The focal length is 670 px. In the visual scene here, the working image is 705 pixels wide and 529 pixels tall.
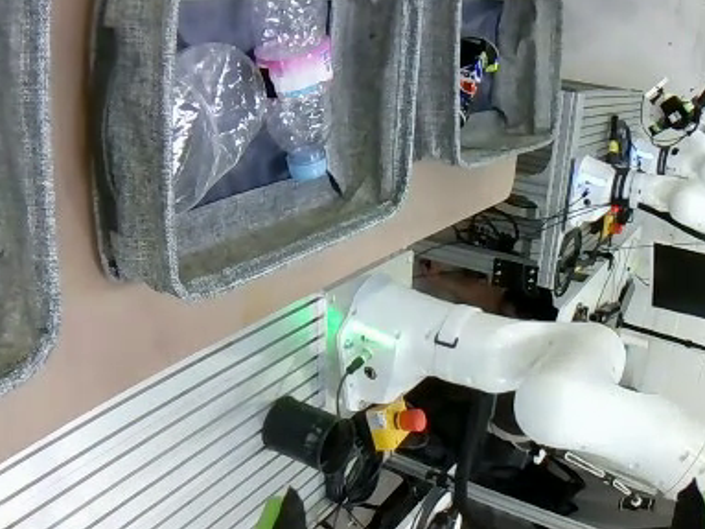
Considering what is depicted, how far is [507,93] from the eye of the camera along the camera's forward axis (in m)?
0.886

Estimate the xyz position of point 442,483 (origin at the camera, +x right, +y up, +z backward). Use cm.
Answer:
(16.9, -42.4, -123.5)

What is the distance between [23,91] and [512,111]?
2.393 ft

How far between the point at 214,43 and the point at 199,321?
0.739ft

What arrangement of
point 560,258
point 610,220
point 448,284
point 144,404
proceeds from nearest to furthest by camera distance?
point 144,404 → point 560,258 → point 610,220 → point 448,284

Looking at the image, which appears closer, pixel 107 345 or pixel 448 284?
pixel 107 345

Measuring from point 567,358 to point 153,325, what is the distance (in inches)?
21.21

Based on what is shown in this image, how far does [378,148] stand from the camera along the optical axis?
2.009 feet

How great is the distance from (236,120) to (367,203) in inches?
7.60

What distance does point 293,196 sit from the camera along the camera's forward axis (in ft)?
1.937

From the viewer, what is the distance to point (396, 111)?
59.1cm

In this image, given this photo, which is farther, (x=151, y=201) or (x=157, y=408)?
(x=157, y=408)

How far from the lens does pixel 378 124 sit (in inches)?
23.78

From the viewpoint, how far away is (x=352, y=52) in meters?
0.588

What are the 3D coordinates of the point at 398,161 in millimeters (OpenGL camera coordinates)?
(41, 95, -606)

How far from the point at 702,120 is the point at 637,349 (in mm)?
2246

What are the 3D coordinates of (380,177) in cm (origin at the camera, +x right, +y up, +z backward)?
(2.5, 8.1, -61.9)

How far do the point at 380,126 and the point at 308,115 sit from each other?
10.0cm

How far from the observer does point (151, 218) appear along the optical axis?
39.0 cm

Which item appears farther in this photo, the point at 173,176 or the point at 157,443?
the point at 157,443

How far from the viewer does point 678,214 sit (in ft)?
5.730

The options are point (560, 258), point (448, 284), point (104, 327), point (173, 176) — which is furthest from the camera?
point (448, 284)

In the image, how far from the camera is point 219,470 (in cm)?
83.2
